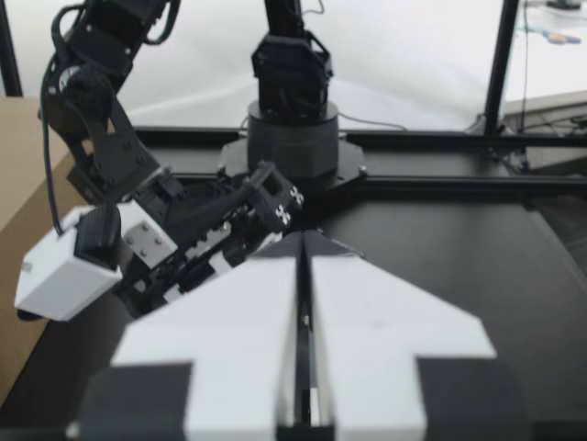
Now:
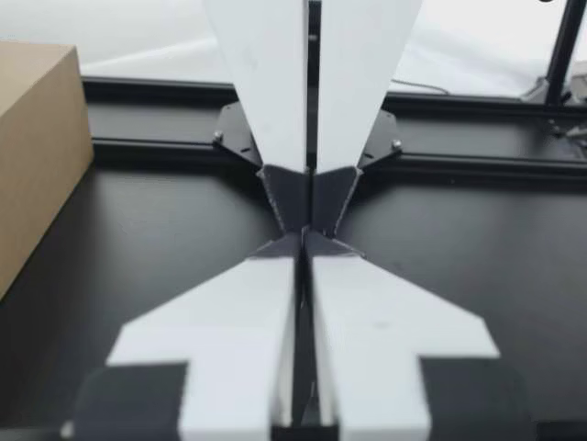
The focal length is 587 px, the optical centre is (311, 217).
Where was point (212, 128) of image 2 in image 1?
[216, 162]
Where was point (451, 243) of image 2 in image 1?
[406, 241]
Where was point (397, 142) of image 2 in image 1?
[363, 167]
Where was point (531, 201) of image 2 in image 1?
[469, 209]
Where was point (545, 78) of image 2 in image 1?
[483, 114]
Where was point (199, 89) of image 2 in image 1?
[201, 133]
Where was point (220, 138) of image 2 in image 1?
[223, 169]
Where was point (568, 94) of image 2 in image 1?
[502, 126]
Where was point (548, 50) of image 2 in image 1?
[484, 92]
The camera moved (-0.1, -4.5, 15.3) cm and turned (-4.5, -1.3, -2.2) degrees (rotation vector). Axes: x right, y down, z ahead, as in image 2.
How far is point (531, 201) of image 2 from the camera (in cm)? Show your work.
Match in image 1: (469, 209)
Lens distortion: small
With the camera's turn undone = (469, 209) rotated by (4.5, 1.3, 2.2) degrees = (485, 169)
Disparity in x = 485 - 531 = -46 px
Pixels from centre = 485 - 311 = 174 px
Depth = (focal length * move right - pixels from centre * move ahead) / disparity = (587 * (-0.1) - 174 * 15.3) / (-46) = (-58.7 - 2662.2) / (-46) = -2720.9 / (-46) = 59.1 cm
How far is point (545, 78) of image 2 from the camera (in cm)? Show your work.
Match in image 1: (483, 114)
Lens distortion: small
With the camera's turn undone = (483, 114) rotated by (4.5, 1.3, 2.2) degrees = (505, 72)
Disparity in x = 505 - 545 = -40 px
Pixels from centre = 505 - 311 = 194 px
Depth = (focal length * move right - pixels from centre * move ahead) / disparity = (587 * (-0.1) - 194 * 15.3) / (-40) = (-58.7 - 2968.2) / (-40) = -3026.9 / (-40) = 75.7 cm
